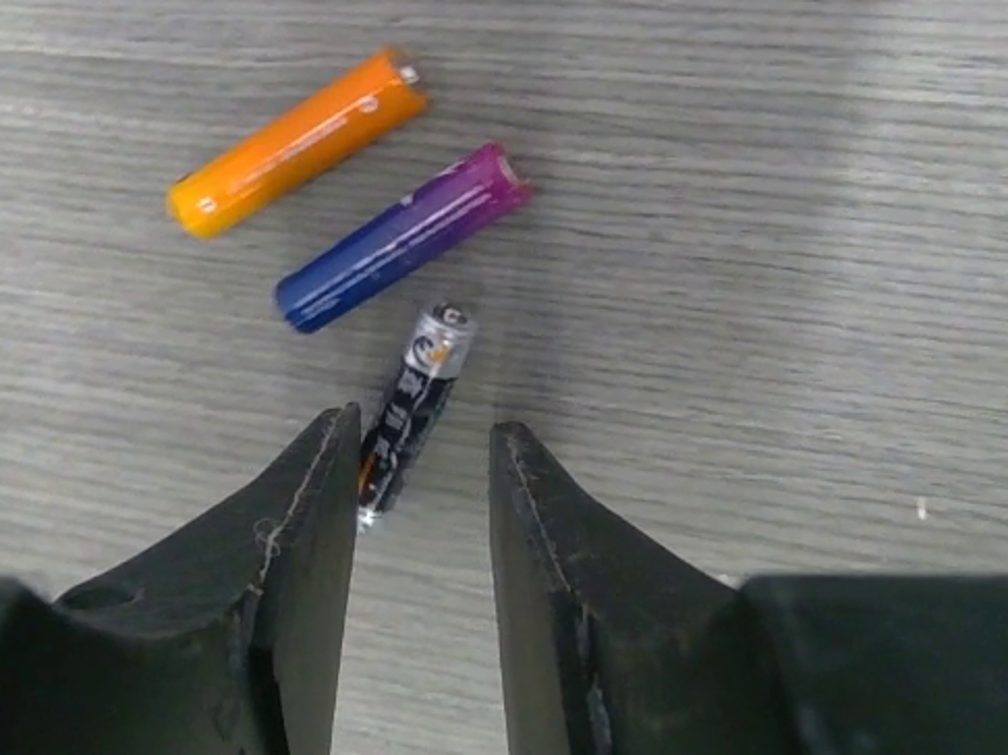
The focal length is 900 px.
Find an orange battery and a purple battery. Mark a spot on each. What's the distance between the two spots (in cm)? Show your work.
Orange battery: at (376, 98), depth ~ 12.8 cm
Purple battery: at (473, 191), depth ~ 12.9 cm
Gap across the image ~ 1.9 cm
Depth gap = 12.9 - 12.8 = 0.1 cm
Straight-line distance = sqrt(gap across the image**2 + depth gap**2) = sqrt(1.9**2 + 0.1**2) = 1.9 cm
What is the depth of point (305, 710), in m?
0.10
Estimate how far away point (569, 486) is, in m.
0.11
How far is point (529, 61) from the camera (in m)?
0.13
